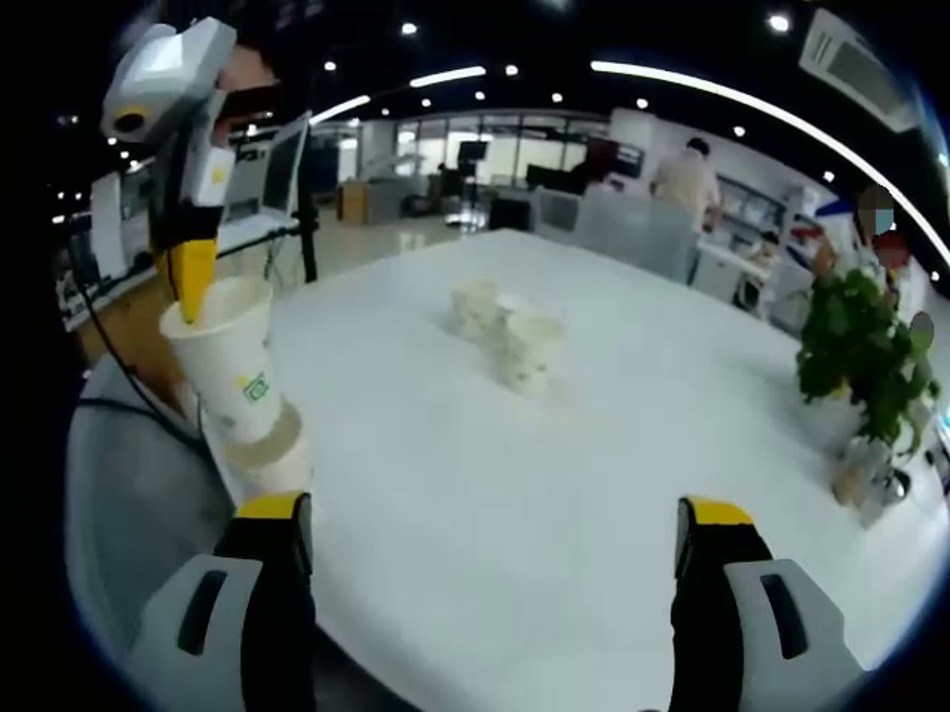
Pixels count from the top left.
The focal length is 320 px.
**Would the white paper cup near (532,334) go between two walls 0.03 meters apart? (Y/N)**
N.

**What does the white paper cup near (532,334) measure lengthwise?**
About 9.7 centimeters.

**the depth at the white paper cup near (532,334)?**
About 35.3 centimeters.

